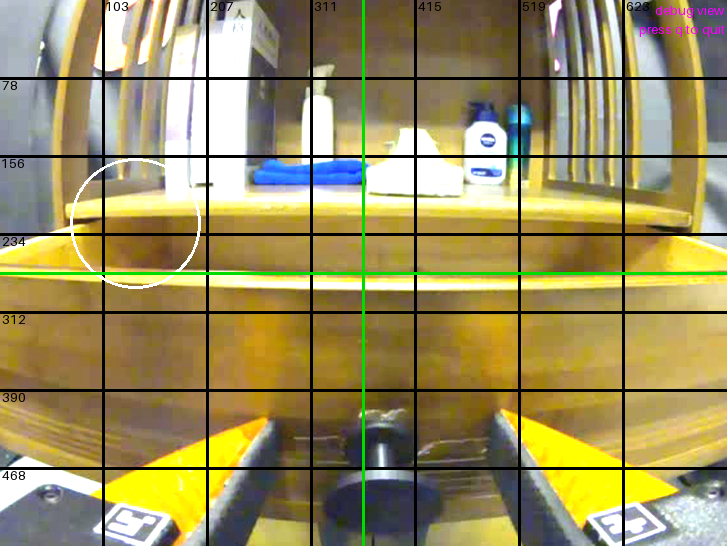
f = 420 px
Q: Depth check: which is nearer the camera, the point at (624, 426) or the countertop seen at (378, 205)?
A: the point at (624, 426)
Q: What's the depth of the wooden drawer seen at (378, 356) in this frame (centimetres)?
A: 14.0 cm
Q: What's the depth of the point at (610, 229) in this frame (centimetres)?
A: 36.3 cm
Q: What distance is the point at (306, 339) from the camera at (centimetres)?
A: 13.9 cm
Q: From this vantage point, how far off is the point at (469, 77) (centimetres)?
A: 55.0 cm
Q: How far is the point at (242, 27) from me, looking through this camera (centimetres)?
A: 39.1 cm
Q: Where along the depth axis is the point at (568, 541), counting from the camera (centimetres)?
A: 6.2 cm
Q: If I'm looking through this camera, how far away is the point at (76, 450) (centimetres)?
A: 16.6 cm
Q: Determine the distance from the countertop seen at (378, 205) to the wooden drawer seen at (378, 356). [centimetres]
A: 15.8 cm
